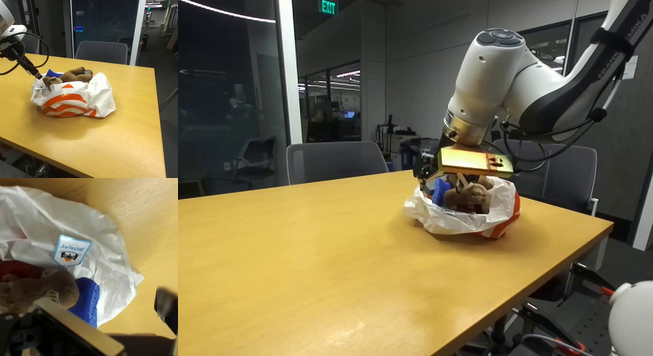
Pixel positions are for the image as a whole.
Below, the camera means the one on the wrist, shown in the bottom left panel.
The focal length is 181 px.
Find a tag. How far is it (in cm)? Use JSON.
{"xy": [72, 251], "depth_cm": 19.4}
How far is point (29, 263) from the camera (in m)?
0.23
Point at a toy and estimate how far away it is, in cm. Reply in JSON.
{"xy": [25, 293], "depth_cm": 18.6}
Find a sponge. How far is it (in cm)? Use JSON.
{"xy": [85, 296], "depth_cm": 20.5}
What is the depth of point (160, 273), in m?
0.36
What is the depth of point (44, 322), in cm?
10.3
